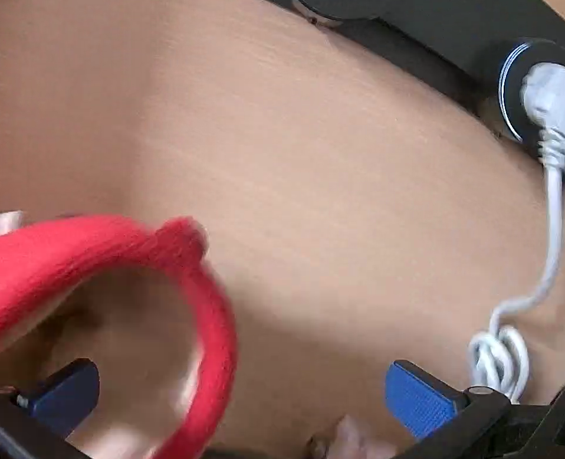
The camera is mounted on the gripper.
Tell me if the spot at pixel (38, 118) is nearer to the camera than 10 cm. Write 1 for yes and 0 for no.

0

Which of the spot at pixel (294, 44) and the spot at pixel (285, 367) is at the greater distance from the camera? Answer in a sentence.

Comparing the spot at pixel (294, 44) with the spot at pixel (285, 367), the object at greater depth is the spot at pixel (285, 367).

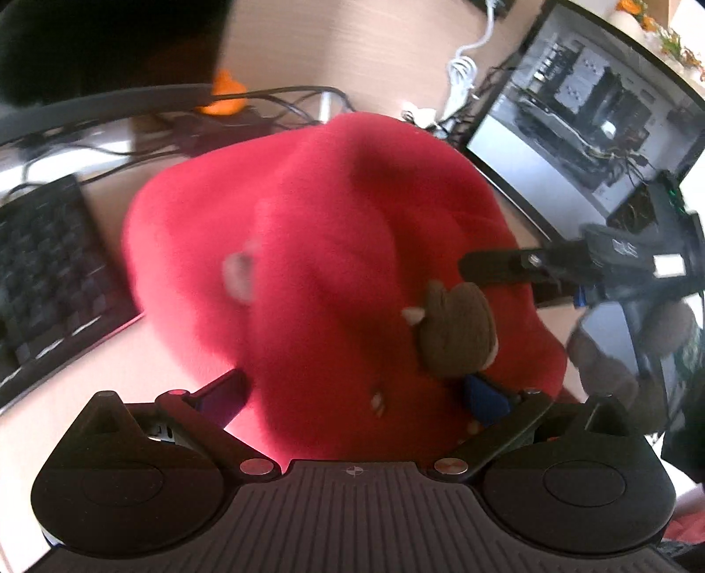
Tell me if the spot at pixel (254, 102) is nearer to the camera than 60 cm. Write 1 for yes and 0 for no.

1

Which of the spot at pixel (488, 395) and the spot at pixel (290, 61) is at the greater distance from the camera? Answer in a sentence.

Comparing the spot at pixel (488, 395) with the spot at pixel (290, 61), the object at greater depth is the spot at pixel (290, 61).

